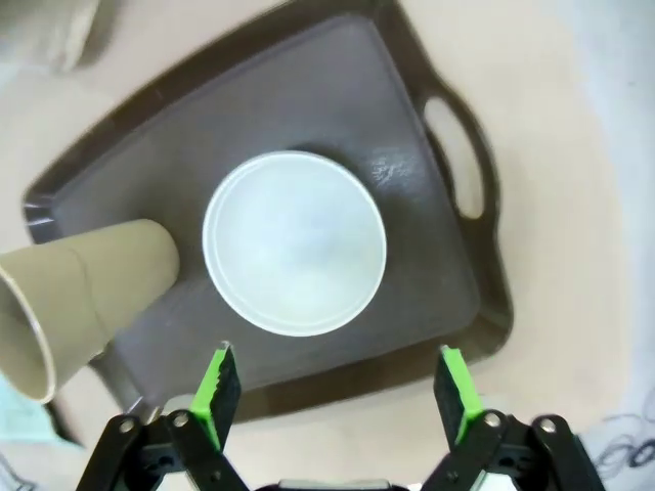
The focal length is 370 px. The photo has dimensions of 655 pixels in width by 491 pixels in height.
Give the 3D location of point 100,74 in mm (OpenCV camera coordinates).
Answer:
(-198, -166, 269)

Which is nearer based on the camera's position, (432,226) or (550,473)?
(550,473)

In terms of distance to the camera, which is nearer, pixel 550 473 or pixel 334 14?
pixel 550 473

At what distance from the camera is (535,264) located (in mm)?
241

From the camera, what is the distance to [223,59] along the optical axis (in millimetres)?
244

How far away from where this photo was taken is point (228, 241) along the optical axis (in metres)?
0.256

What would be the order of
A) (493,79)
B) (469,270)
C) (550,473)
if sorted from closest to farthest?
1. (550,473)
2. (493,79)
3. (469,270)

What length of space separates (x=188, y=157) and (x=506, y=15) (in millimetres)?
261

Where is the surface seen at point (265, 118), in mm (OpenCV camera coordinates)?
(-38, -100, 254)

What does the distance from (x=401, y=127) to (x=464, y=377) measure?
7.04 inches

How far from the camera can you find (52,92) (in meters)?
0.288

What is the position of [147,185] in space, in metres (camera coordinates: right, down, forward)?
(-0.147, -0.061, 0.294)

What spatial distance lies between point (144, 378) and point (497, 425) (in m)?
0.378

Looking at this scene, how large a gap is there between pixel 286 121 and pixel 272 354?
190 mm

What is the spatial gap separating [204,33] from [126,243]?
16.8cm

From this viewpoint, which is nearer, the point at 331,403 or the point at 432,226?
the point at 432,226

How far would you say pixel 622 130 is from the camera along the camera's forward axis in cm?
19.4

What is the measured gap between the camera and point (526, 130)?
0.217m

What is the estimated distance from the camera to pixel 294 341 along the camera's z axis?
30.1cm

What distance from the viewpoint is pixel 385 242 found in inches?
9.66

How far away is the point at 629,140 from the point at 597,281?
0.366 ft

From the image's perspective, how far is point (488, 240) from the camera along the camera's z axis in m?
0.245

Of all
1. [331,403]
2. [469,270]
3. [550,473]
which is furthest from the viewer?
[331,403]
